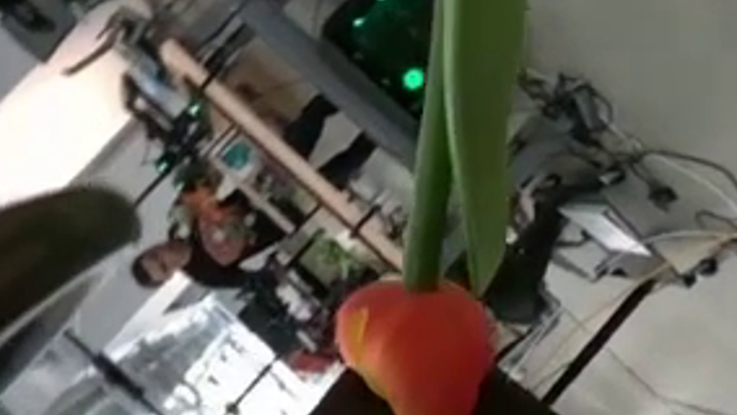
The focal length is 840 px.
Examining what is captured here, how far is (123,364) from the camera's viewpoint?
3.578 metres

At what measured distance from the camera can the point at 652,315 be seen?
395.9 centimetres

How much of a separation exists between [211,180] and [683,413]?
118.23 inches

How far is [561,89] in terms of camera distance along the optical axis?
295.6 cm

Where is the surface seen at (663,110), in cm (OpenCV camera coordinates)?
(89.7, -29.6, 259.7)

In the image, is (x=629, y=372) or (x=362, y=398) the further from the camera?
(x=629, y=372)

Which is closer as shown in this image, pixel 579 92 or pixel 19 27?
pixel 579 92

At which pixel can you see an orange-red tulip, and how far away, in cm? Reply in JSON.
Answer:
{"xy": [419, 354], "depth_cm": 8.8}

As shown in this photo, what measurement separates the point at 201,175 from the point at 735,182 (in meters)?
1.897

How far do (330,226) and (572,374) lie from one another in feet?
4.081

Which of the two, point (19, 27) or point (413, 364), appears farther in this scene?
point (19, 27)

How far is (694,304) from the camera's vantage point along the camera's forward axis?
352.3 centimetres

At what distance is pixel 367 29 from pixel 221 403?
5.925 feet

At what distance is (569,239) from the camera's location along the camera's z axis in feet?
11.871

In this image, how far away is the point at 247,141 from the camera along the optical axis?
9.985ft

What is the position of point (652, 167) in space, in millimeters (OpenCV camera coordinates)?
(975, -137, 2922)

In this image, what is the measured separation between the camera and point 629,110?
2740mm

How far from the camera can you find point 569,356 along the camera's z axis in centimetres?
361.7
